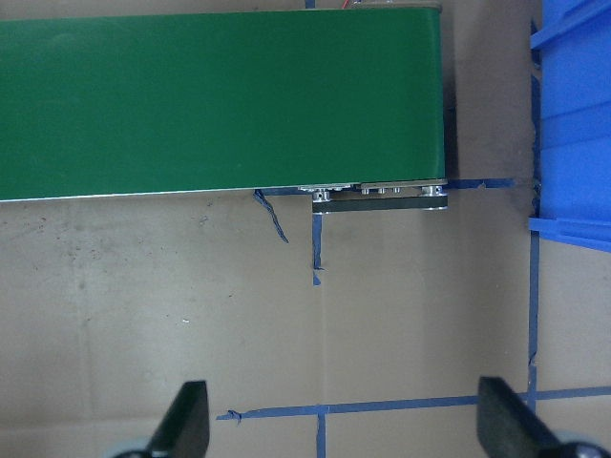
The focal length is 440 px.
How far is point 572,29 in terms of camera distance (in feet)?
1.33

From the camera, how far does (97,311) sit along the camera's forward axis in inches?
18.09

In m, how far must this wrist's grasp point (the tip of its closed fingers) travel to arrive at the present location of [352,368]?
0.34

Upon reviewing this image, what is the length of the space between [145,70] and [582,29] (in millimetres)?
391

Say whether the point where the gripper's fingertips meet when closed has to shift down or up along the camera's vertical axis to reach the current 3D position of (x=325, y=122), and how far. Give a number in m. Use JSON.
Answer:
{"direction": "up", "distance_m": 0.151}

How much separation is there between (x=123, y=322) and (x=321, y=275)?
21.2cm

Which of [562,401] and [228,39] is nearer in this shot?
[228,39]

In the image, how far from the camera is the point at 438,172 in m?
0.40

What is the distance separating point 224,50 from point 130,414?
14.99 inches

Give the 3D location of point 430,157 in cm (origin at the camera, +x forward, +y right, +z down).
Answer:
(39.6, 10.9, -6.3)

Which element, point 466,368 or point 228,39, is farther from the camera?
point 466,368

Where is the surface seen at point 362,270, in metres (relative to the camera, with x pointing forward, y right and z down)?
(0.473, 0.058, 0.044)

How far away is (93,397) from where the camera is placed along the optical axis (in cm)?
46.7

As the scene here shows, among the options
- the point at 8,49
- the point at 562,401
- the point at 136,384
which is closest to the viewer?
the point at 8,49

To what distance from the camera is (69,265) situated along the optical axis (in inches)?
17.86

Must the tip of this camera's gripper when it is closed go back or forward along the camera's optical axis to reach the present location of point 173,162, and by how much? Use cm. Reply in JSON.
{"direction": "forward", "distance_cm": 22.3}

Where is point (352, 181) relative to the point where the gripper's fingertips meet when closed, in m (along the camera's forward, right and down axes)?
(0.232, 0.028, -0.099)

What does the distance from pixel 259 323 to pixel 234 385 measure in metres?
0.07

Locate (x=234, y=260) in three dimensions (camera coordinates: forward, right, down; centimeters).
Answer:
(46.4, -7.6, 3.3)

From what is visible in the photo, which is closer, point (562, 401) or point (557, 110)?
point (557, 110)

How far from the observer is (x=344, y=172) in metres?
0.39

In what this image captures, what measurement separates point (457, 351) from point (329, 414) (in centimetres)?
15.6

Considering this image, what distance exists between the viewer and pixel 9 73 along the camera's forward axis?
0.37m

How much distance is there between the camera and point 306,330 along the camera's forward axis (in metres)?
0.47

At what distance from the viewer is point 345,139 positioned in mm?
392

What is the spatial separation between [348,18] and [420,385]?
379 millimetres

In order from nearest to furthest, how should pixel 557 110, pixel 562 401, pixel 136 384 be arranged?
pixel 557 110
pixel 136 384
pixel 562 401
